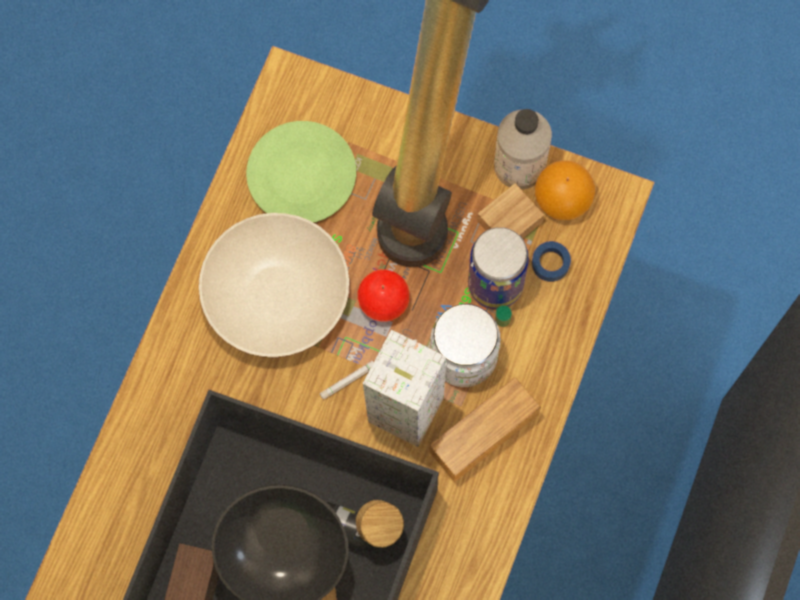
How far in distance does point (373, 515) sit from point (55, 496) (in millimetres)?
1197

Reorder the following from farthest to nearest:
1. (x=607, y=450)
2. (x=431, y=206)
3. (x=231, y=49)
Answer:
(x=231, y=49) > (x=607, y=450) > (x=431, y=206)

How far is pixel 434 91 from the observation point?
6.312 feet

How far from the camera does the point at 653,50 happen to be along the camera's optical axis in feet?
11.081

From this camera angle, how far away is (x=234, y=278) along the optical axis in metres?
2.269

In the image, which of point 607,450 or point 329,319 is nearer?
point 329,319

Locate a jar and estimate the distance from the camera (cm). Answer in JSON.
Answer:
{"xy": [497, 268], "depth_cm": 214.0}

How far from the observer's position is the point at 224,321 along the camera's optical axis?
223.8 cm

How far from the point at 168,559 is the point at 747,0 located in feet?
5.973

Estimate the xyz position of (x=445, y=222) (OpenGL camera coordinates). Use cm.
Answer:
(6.0, 10.2, -226.2)

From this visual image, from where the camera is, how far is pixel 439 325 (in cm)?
215.0

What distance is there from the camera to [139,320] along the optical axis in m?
3.234

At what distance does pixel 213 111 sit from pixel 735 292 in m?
1.058

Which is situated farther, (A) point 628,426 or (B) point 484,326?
(A) point 628,426

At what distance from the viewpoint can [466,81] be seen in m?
3.363

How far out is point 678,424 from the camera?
3.166 meters

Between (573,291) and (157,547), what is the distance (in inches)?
24.87

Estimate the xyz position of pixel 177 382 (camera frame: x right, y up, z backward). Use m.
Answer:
(-0.289, -0.107, -2.241)
